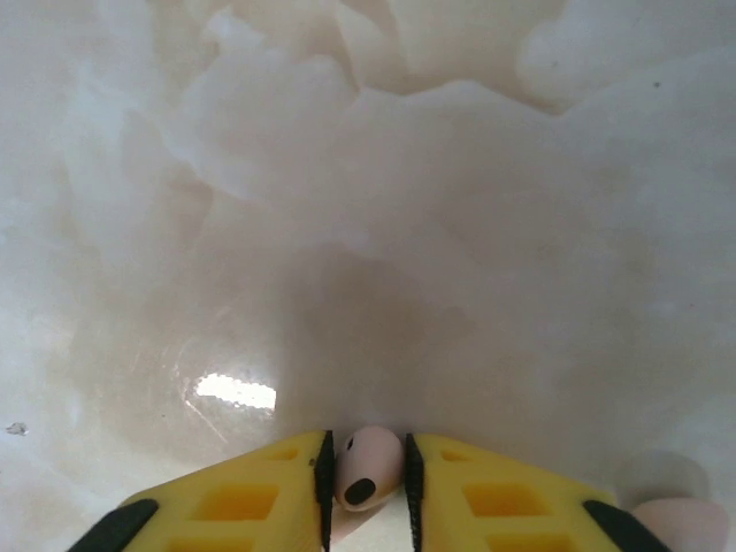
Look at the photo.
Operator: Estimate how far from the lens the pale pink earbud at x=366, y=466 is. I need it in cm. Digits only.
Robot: 8.6
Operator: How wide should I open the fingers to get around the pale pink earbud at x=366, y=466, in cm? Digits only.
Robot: 1.3
